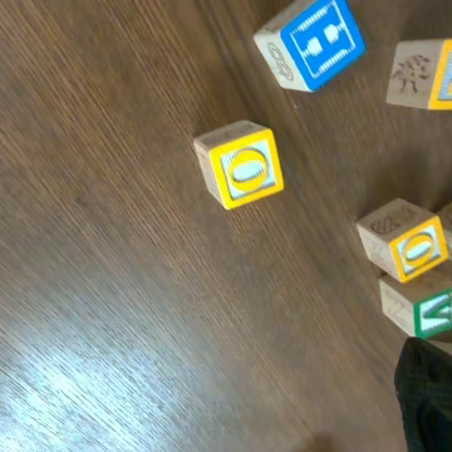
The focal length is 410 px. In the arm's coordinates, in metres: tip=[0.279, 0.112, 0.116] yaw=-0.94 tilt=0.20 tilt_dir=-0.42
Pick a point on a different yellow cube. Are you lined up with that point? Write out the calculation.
Different yellow cube: at (245, 163)
Where the gripper would land: (127, 207)
Gap right in the image ≈ 0.051 m
Gap up in the image ≈ 0.028 m
Image right, in the arm's axes = (cos(yaw), sin(yaw)) = (cos(-0.94), sin(-0.94)) = (0.590, -0.808)
Image up, in the arm's axes = (-sin(yaw), cos(yaw)) = (0.808, 0.590)
Move = gap right × image right + gap up × image up = 0.051 × (0.590, -0.808) + 0.028 × (0.808, 0.590) = (0.053, -0.025) m
Goal = tip + move = (0.279, 0.112) + (0.053, -0.025) = (0.332, 0.087) m
Distance to move = √(0.053² + (-0.025)²) = 0.059 m
Lined up (within 0.02 m)? 0.059 ≥ 0.02, so no
